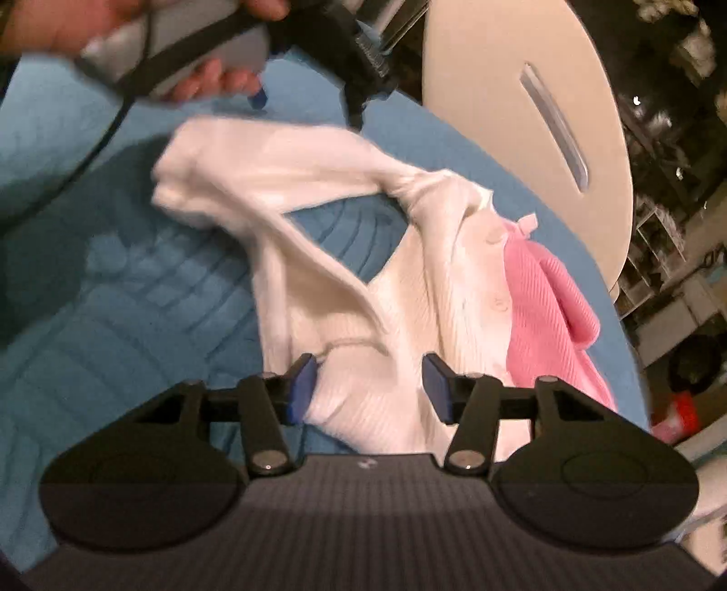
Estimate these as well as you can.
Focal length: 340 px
proximity winner the spot at pixel (108, 473) vs the spot at pixel (537, 100)	The spot at pixel (108, 473)
viewer distance to the spot at pixel (120, 144)	0.211 m
the spot at pixel (470, 48) camera depth	0.759 m
the spot at pixel (550, 96)–the spot at pixel (470, 48) distance	0.272 m
the spot at pixel (550, 96) distance to camera	0.741 m
3D dist the spot at pixel (539, 147) to the spot at pixel (120, 144)	0.987 m
depth of the spot at pixel (575, 200)	0.851 m
